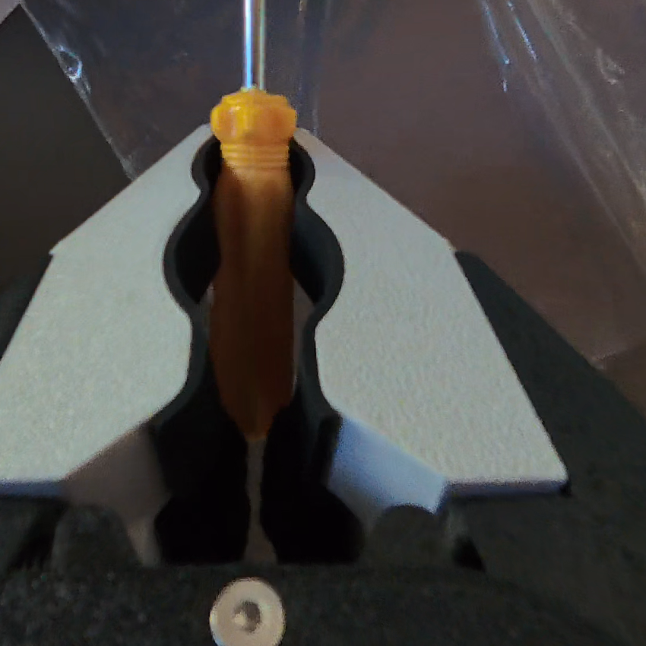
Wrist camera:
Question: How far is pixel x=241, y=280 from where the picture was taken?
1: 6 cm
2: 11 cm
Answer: 2

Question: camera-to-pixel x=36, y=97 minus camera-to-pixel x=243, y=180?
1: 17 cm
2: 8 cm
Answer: 2

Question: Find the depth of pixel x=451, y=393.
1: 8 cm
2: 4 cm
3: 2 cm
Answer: 1

